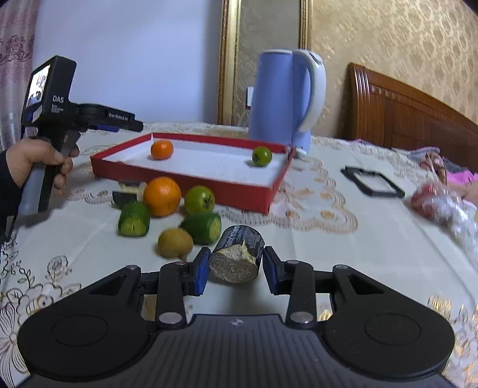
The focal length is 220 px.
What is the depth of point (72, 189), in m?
0.297
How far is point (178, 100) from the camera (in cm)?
102.0
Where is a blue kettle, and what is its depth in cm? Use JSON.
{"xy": [289, 89], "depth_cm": 40.6}
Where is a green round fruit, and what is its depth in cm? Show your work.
Location: (261, 154)
Opposite edges: (251, 156), (272, 156)
Span in the image = 272 - 251 = 21 px
Actual span: about 3.4 cm
Depth = focal length * actual span / span in the image = 220 * 3.4 / 21 = 35.6 cm
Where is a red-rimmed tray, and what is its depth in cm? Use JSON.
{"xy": [218, 163], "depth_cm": 39.4}
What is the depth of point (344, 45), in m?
0.850
